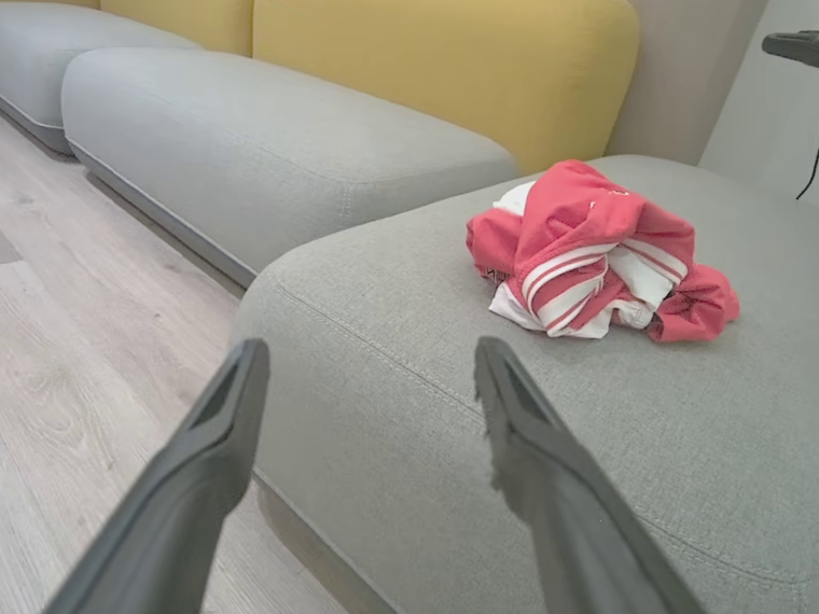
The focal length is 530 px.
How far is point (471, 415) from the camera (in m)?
0.392
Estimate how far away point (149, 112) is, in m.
1.122
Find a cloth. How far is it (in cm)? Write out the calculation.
Location: (583, 251)
Endpoints: (467, 244), (693, 254)
Size in pixels = √((693 - 467)² + (254 - 244)²) = 226 px
Physical size ≈ 18.8 cm
Depth = focal length × physical size / size in pixels = 530 × 18.8 / 226 = 44.1 cm
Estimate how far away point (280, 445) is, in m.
0.528
